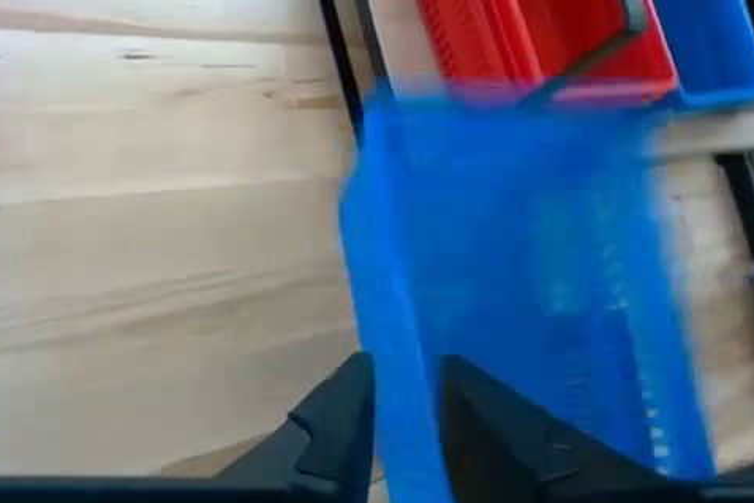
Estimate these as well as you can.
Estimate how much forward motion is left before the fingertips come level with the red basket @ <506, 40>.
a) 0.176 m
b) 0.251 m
a
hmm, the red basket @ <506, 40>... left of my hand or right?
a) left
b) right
b
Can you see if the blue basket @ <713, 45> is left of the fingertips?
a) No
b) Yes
a
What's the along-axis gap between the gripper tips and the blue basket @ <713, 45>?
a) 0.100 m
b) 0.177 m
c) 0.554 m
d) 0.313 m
d
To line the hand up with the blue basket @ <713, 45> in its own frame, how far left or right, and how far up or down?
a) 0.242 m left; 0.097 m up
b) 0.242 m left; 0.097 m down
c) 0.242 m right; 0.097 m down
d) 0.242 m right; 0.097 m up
d
